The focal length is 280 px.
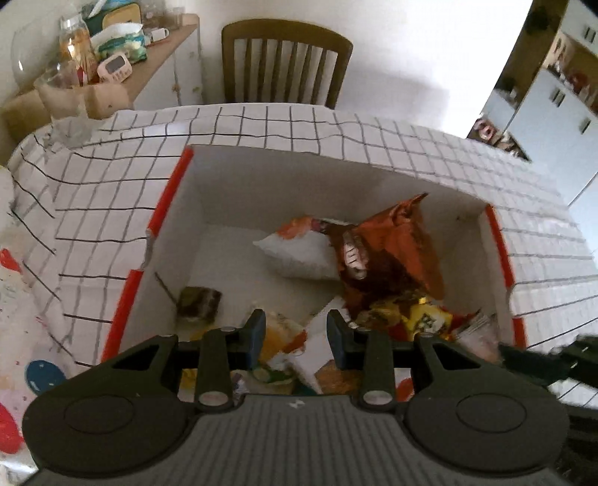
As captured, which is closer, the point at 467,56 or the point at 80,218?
the point at 80,218

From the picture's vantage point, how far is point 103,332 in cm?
20.7

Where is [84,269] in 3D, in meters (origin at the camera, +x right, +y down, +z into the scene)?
(-0.226, 0.022, 0.235)

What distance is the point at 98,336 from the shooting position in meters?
0.204

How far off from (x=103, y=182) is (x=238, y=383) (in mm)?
300

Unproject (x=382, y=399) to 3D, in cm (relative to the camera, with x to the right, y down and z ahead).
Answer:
(2.1, 3.6, 5.8)

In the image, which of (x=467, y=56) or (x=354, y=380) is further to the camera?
(x=467, y=56)

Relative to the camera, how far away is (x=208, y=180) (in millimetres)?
227

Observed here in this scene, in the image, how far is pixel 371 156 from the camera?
37.6 centimetres

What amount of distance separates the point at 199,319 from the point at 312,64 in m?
0.927

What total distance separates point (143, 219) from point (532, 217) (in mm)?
620

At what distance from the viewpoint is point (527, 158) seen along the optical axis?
5.677ft

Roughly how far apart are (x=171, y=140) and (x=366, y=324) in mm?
342

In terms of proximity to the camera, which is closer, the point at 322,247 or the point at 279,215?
the point at 322,247

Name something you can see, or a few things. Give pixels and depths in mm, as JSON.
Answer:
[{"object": "white bag", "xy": [303, 254], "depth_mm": 233}, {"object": "yellow bag", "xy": [426, 318], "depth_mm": 184}, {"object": "small brown pack", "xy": [198, 303], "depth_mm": 212}, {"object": "checked cloth", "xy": [449, 150], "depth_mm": 429}]

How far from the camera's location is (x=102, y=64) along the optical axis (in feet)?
1.110

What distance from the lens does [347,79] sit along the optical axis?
3.063 ft

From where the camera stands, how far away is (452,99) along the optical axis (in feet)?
3.213
